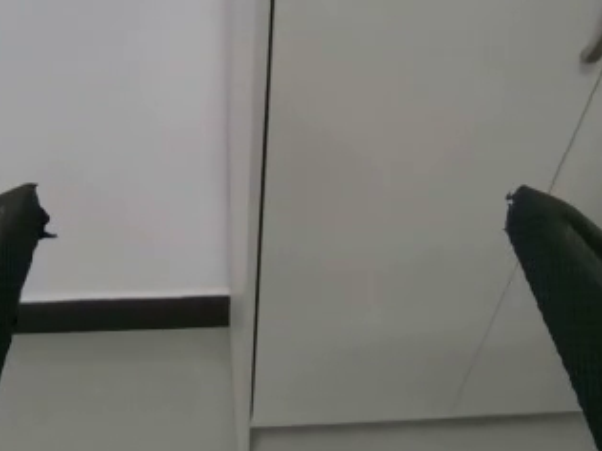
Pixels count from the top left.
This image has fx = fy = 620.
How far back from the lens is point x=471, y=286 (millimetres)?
535 millimetres

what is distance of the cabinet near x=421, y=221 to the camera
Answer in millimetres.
474 millimetres

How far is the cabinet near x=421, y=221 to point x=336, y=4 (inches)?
7.3 inches

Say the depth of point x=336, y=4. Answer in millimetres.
351 millimetres

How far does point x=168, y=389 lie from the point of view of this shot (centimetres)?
78.8 centimetres

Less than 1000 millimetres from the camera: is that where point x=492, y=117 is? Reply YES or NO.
YES

